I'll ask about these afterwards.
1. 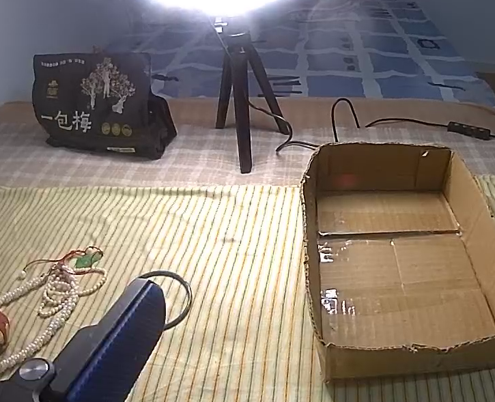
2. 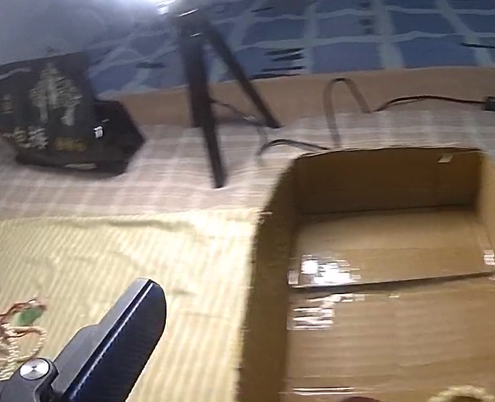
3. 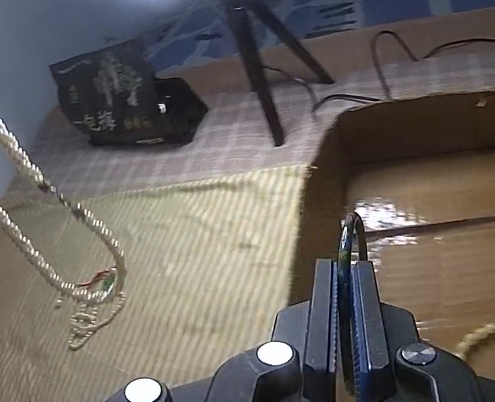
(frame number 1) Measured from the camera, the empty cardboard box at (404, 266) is 39.1 centimeters away.
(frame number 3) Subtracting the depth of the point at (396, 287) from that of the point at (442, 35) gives 17.6 centimeters.
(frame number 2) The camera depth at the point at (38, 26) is 83.0 centimeters.
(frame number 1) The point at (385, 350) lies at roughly 25.8 centimeters from the camera.
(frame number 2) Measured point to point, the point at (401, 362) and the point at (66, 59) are 44.9 centimeters apart.
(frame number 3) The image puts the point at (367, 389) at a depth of 7.4 centimeters.
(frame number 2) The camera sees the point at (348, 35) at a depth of 70.6 centimeters.
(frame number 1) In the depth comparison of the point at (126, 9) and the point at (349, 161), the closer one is the point at (349, 161).
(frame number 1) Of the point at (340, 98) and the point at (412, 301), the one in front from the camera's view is the point at (412, 301).
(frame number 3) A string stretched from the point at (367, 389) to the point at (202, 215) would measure 36.9 centimeters.
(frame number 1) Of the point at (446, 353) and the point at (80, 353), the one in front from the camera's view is the point at (80, 353).
